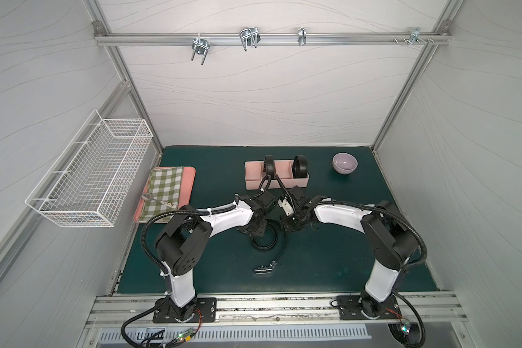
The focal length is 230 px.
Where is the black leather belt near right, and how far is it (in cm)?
(268, 166), 98.5 cm
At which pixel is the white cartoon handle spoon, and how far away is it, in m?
(147, 196), 1.001 m
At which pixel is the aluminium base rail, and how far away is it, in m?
(115, 309), 0.761 m
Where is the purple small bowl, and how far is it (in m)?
(343, 163), 1.138 m
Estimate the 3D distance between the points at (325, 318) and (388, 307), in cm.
21.3
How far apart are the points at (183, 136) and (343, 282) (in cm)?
99.6
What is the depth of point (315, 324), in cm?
73.1
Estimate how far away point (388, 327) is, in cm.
72.3
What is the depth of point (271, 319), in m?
0.741
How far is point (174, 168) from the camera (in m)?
1.130
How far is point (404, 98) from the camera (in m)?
1.020
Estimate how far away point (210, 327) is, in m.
0.721
